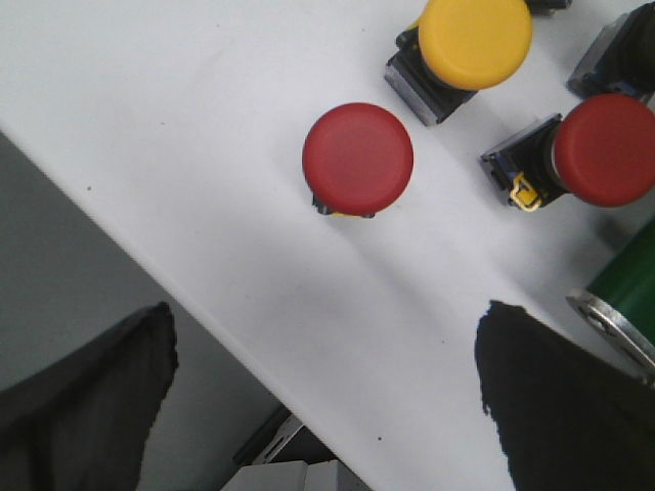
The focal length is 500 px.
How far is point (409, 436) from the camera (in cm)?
24.7
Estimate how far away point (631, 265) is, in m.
0.183
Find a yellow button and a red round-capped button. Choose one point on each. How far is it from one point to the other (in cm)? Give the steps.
Yellow button: pixel (474, 41), depth ≈ 16.8 cm
Red round-capped button: pixel (358, 153), depth ≈ 16.9 cm
Offset across the image ≈ 5.3 cm
Depth offset = 16.9 - 16.8 = 0.1 cm
Straight-line distance = sqrt(offset across the image^2 + depth offset^2) = sqrt(5.3^2 + 0.1^2) = 5.3 cm
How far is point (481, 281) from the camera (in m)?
0.246
